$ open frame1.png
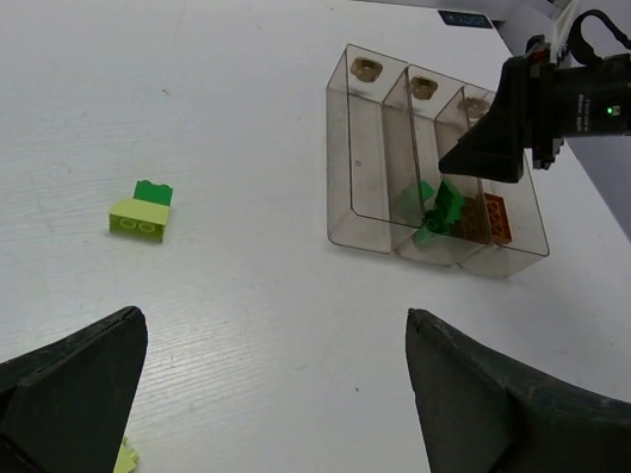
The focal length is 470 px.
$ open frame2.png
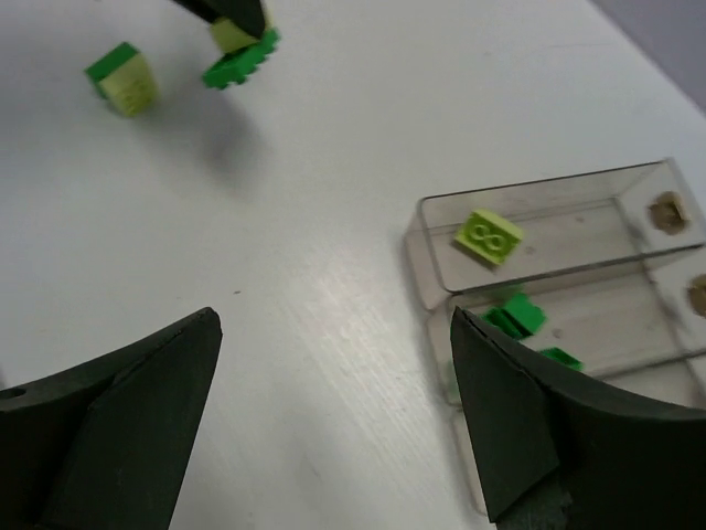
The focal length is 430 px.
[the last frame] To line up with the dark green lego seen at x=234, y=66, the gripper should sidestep left.
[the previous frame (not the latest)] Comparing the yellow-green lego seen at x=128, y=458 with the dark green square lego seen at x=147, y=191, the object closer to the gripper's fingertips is the yellow-green lego.
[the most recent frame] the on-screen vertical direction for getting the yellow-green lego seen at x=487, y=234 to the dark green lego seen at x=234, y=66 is up
